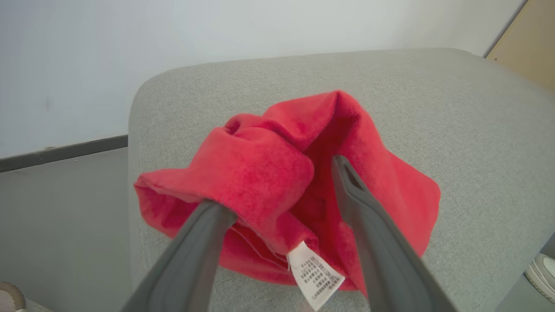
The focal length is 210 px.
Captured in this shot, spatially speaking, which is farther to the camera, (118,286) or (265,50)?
(265,50)

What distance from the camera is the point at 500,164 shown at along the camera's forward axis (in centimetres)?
28.1

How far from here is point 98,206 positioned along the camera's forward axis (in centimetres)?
58.5

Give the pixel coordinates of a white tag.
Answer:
[315,274]

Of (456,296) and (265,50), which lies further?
(265,50)

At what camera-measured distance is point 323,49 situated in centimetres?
69.5

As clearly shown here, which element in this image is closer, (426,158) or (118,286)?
(426,158)

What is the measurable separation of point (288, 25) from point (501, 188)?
0.606 metres

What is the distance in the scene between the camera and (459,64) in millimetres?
466

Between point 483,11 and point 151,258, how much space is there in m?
1.240

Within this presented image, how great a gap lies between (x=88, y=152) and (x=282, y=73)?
2.237ft

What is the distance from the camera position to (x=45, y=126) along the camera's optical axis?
0.551 metres

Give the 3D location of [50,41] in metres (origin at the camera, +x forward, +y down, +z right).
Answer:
(0.435, -0.278, -0.506)

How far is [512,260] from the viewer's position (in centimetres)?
20.4

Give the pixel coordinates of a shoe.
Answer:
(542, 271)

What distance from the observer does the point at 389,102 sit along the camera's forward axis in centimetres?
33.8

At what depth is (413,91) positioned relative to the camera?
1.204 ft

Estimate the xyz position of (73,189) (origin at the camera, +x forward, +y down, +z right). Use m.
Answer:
(0.608, 0.062, -0.617)

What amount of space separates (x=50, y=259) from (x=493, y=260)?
0.834 meters
